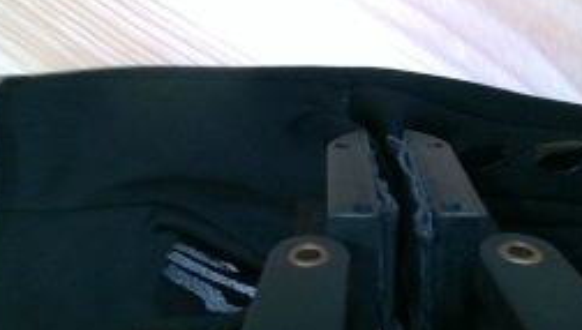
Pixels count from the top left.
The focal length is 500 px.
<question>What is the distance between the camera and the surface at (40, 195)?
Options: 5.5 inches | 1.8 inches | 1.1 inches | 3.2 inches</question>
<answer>5.5 inches</answer>
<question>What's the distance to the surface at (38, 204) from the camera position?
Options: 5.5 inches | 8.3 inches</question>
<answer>5.5 inches</answer>
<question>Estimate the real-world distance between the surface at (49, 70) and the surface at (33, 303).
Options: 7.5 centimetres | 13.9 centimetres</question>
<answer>7.5 centimetres</answer>
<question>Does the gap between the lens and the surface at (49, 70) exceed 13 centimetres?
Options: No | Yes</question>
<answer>Yes</answer>
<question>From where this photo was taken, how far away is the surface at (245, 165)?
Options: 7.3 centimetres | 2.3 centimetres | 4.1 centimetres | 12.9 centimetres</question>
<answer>12.9 centimetres</answer>
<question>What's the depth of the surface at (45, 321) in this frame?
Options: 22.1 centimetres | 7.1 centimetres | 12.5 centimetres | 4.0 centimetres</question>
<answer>12.5 centimetres</answer>
